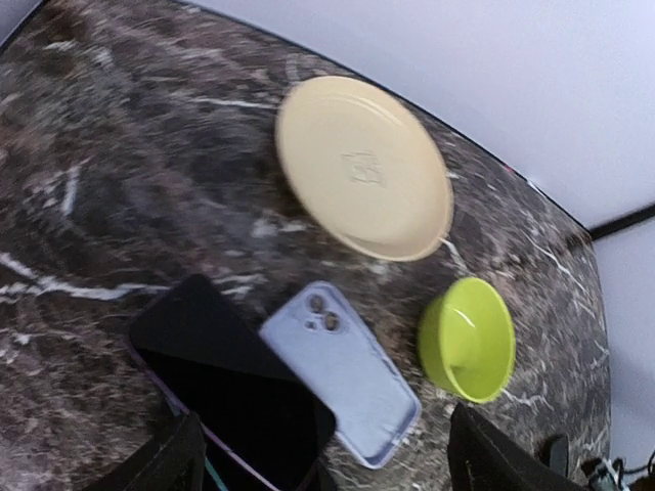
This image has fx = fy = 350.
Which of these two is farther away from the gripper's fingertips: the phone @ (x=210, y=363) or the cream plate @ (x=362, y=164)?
the cream plate
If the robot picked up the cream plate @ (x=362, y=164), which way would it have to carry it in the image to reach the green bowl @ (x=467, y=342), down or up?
down
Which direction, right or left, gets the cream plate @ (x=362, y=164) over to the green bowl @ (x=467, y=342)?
right
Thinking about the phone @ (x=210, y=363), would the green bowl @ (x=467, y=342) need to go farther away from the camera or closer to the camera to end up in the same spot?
closer
